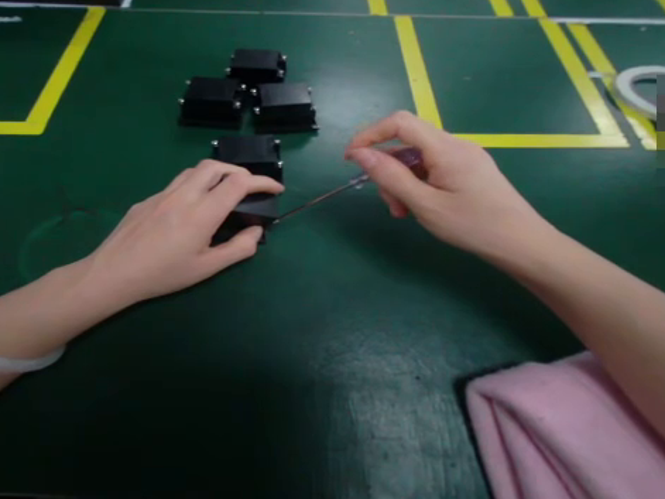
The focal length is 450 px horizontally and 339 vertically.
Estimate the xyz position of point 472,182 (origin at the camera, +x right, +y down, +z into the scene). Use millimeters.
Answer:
(71, -48, 236)

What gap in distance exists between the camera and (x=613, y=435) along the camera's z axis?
0.872 ft

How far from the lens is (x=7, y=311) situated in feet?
0.771

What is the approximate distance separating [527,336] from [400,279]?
91 millimetres

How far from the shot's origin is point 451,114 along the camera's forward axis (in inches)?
16.73

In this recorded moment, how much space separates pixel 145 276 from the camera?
0.855 ft

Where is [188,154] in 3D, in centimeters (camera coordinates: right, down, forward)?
(-12.7, -11.2, 36.8)

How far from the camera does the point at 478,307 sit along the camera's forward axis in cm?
32.8

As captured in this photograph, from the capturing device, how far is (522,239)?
245 millimetres

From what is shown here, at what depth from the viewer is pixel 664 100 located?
1.374ft

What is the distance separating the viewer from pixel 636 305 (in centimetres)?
24.3

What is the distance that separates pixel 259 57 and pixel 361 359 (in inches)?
14.03

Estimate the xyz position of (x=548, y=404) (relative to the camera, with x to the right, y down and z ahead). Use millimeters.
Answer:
(108, 103, 262)

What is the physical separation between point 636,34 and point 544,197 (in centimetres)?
30.5

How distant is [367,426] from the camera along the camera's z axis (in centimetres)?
29.2
